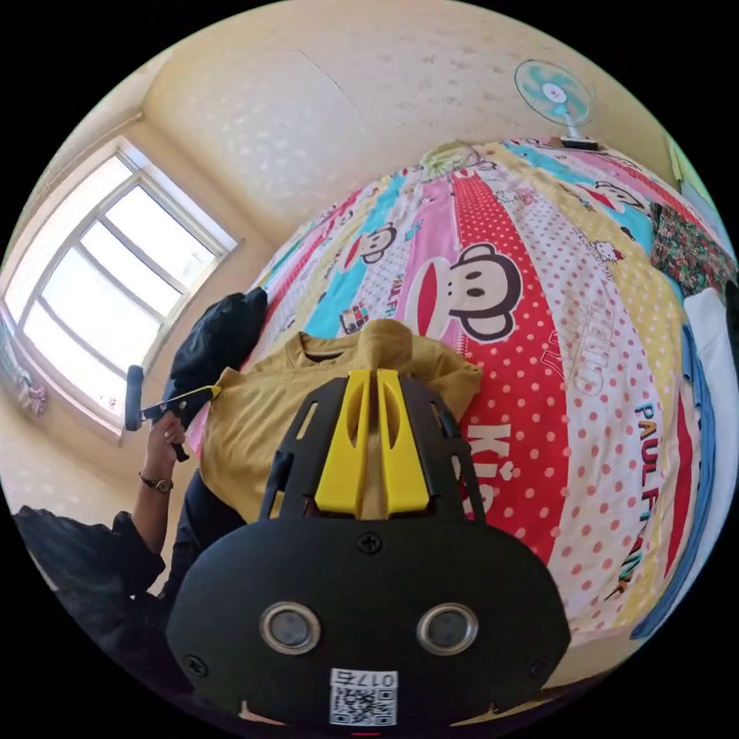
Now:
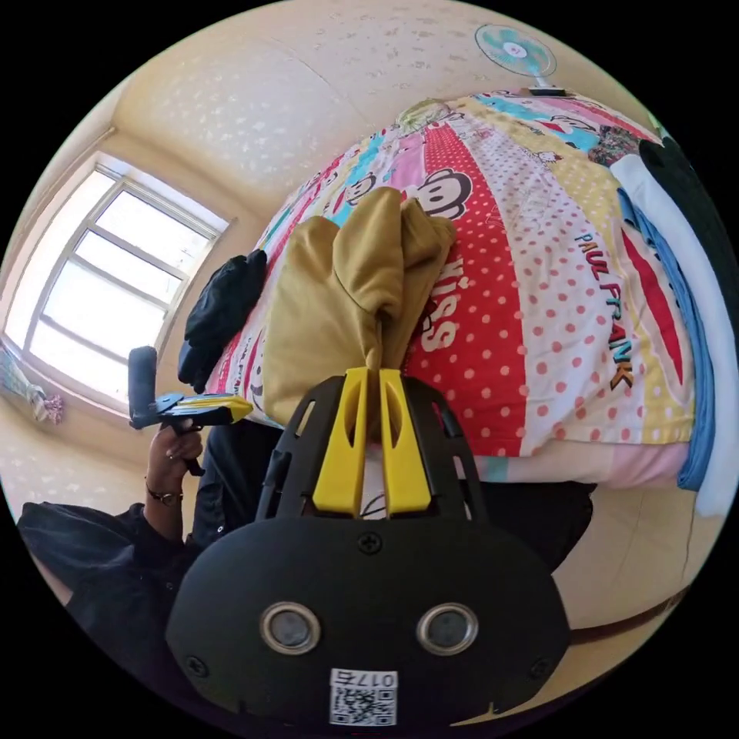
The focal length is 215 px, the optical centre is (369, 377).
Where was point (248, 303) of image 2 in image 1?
[242, 351]
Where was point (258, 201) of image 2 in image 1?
[269, 224]
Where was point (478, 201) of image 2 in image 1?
[530, 314]
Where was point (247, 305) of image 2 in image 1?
[240, 354]
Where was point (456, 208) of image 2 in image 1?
[503, 318]
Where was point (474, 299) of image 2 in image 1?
[513, 497]
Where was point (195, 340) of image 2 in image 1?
[180, 382]
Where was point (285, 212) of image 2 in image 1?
[295, 244]
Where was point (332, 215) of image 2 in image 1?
[344, 270]
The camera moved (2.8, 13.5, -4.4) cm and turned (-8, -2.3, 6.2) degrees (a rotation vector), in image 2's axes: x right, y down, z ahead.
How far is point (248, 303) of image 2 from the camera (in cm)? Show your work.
Same point in image 1: (242, 351)
Lens distortion: too large to triangulate
Estimated depth ≈ 63.0 cm
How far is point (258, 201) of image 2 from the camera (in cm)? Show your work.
Same point in image 1: (269, 224)
Lens distortion: too large to triangulate
Estimated depth ≈ 138.4 cm
